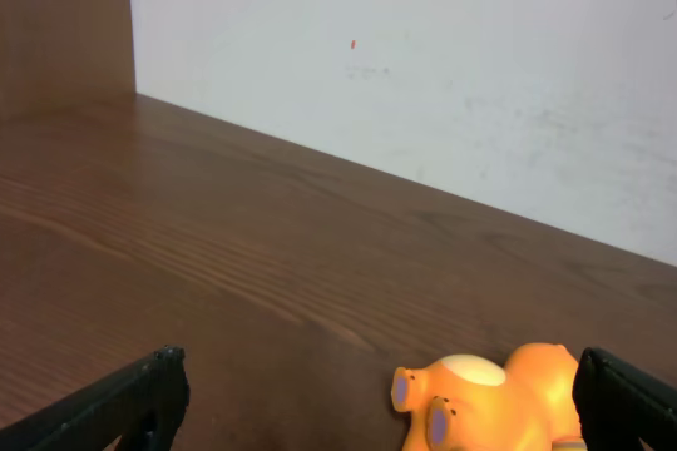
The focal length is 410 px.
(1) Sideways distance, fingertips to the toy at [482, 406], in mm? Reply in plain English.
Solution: Around 58 mm to the right.
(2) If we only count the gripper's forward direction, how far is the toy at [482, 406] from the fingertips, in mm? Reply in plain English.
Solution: The toy at [482, 406] is 81 mm ahead.
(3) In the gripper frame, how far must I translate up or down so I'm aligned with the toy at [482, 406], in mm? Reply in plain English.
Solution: Move 109 mm down.
